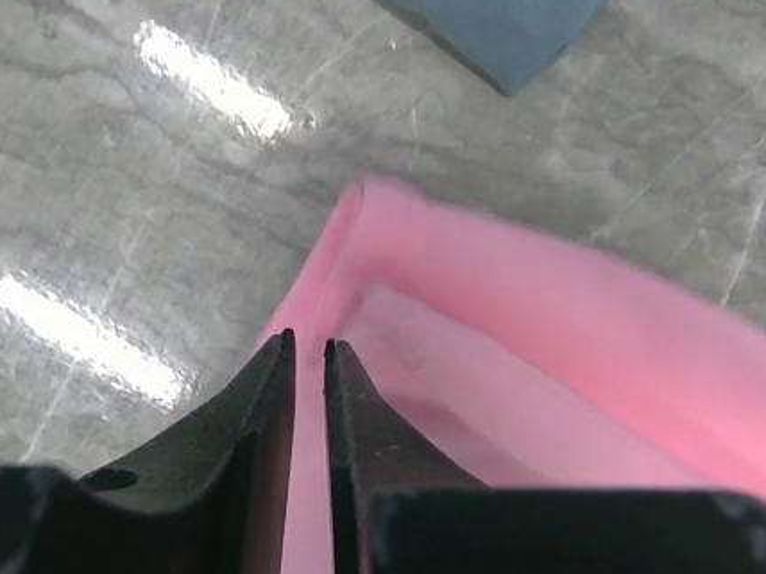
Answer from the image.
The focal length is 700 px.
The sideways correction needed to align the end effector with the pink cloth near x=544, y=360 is 7 cm right.
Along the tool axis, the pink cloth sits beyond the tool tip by 3 cm.
